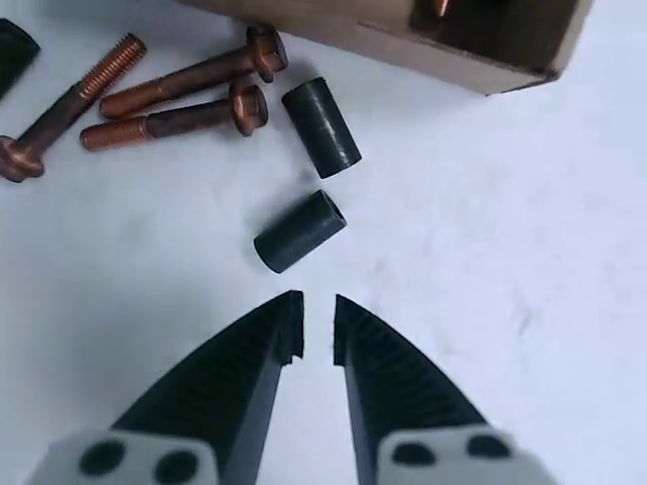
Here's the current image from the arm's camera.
[request] I'd like to know the width of the bolt heads at (247,109). Report lengths in m. Leave out the unit.
[reply] 0.013
[request] In the actual world, the box at (349,22) is how far from the bolt heads at (247,109)? Report lengths in m. Leave out the unit.
[reply] 0.053
[request] Need depth of the bolt heads at (247,109) from the camera. Report lengths in m. Leave out the unit.
[reply] 0.167
